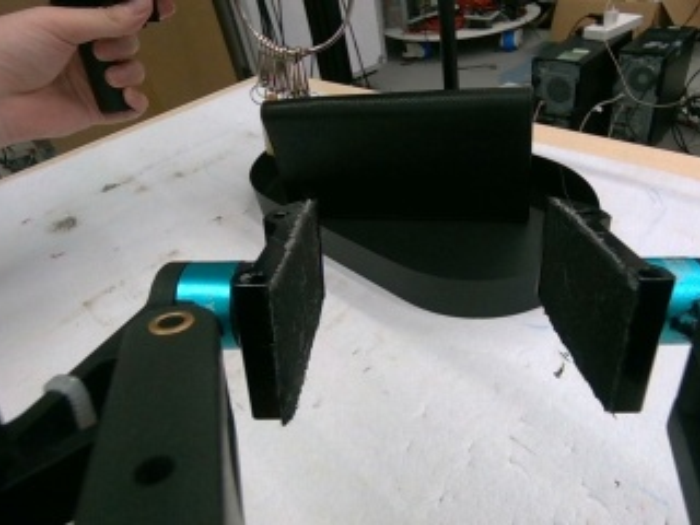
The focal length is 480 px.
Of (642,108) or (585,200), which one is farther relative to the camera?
(642,108)

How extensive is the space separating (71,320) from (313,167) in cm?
20.0

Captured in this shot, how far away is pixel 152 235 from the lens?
16.49 inches

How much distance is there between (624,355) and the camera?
0.249 feet

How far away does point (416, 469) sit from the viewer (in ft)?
0.690

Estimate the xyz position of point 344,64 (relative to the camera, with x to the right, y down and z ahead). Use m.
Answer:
(-0.014, -0.609, 1.467)

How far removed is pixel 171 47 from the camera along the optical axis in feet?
5.792

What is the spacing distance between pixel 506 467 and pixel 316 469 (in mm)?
86

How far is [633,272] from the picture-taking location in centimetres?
7.3

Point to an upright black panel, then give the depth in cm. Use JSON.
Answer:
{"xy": [401, 154], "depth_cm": 32.8}

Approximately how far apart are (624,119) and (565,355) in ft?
5.188

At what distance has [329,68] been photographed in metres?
1.465

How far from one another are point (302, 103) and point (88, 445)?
0.981ft

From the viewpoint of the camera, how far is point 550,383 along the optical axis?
22.9 cm

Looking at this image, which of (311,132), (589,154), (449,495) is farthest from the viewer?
(589,154)

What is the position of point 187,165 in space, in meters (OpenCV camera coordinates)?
(-0.173, -0.104, 0.526)

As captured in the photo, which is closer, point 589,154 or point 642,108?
point 589,154

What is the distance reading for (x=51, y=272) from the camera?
40.3 cm
